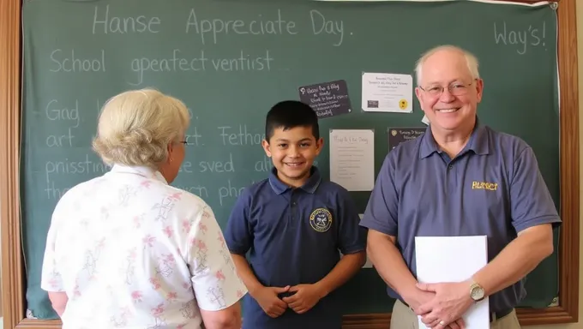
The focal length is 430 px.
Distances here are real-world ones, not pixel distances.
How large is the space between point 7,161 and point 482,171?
1.80 meters

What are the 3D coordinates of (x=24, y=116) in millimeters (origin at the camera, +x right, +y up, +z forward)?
(-1103, 200, 1789)

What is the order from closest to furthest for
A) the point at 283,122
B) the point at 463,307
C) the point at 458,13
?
the point at 463,307
the point at 283,122
the point at 458,13

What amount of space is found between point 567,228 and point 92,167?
2067 millimetres

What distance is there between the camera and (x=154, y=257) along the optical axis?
0.97 meters

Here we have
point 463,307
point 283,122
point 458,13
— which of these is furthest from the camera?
point 458,13

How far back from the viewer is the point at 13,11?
1.78m

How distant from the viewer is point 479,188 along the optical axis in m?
1.30

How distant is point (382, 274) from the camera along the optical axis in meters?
1.37

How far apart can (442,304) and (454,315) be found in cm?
5

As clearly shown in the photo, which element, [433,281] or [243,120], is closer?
[433,281]

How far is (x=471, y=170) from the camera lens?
1326mm

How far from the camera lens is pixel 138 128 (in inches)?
40.0

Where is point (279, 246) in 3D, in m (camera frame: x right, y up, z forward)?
(-0.05, -0.30, 1.58)

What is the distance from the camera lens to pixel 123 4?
5.91 feet

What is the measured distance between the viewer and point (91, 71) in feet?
5.91

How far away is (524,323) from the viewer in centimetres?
191

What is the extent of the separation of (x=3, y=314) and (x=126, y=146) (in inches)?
52.0

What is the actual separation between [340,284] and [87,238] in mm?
913

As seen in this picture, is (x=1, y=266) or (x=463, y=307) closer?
(x=463, y=307)

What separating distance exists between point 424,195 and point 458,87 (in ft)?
1.13

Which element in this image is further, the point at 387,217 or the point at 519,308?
the point at 519,308

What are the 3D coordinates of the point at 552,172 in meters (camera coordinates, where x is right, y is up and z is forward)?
(1.15, -0.04, 1.92)
